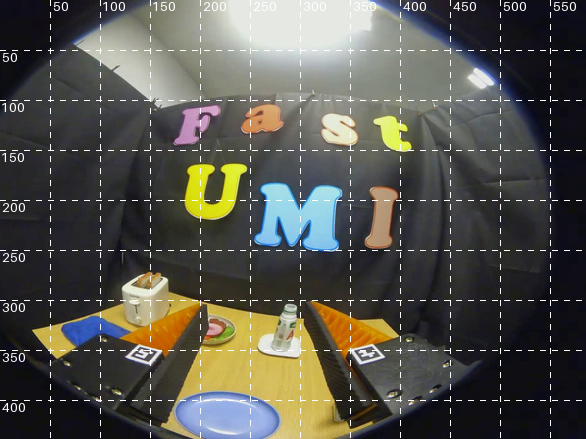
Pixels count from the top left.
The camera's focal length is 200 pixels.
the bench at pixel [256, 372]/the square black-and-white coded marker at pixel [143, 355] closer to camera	The square black-and-white coded marker
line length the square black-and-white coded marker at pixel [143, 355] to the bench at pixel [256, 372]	20.0 in
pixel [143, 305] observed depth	16.4 in
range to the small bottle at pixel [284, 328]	19.3 in
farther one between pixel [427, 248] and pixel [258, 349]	Pixel [427, 248]
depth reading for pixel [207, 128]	36.0 in
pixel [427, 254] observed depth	30.3 in
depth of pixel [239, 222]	33.3 in
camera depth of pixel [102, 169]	26.3 in
